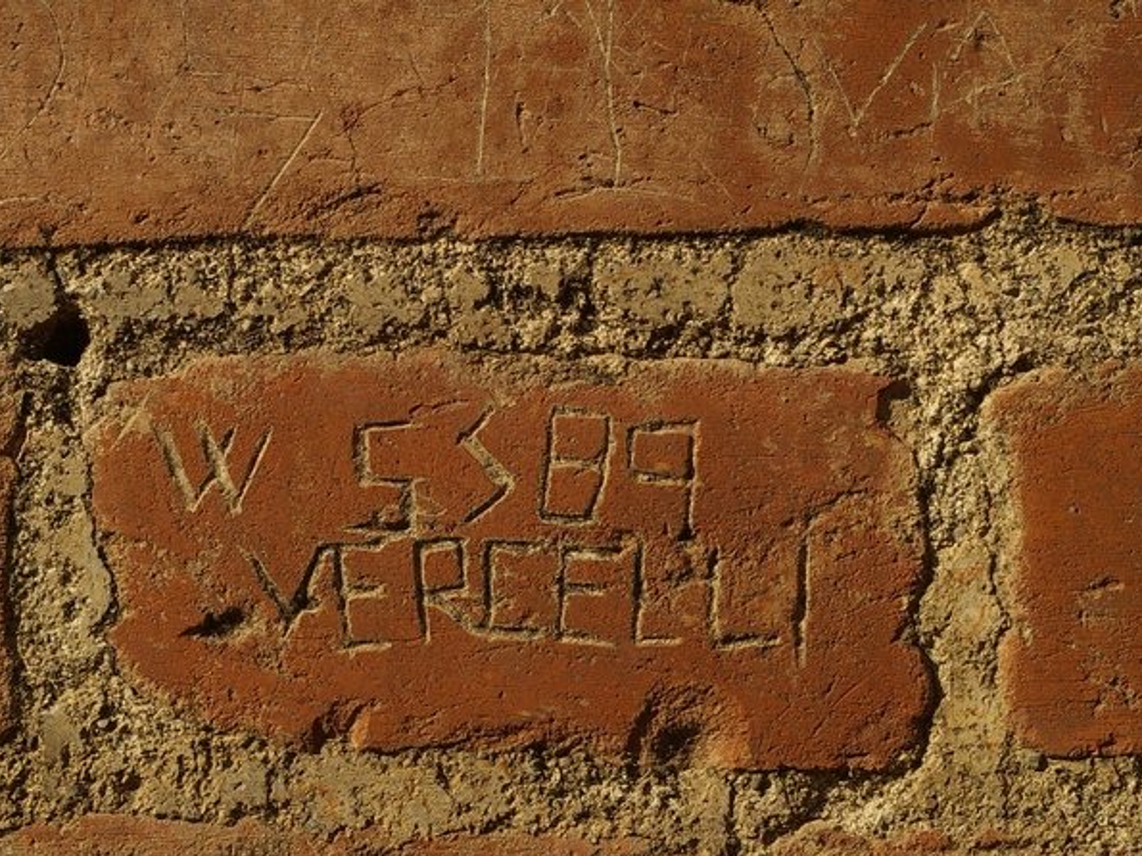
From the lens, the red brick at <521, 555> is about 261 mm away.
